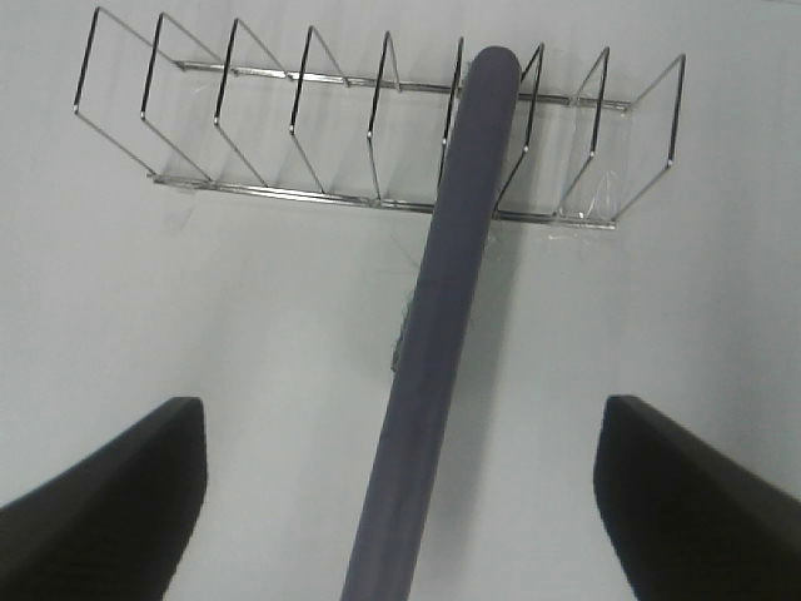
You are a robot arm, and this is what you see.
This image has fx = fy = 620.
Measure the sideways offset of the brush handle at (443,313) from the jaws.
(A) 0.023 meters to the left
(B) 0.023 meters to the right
B

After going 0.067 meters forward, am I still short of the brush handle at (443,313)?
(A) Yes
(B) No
A

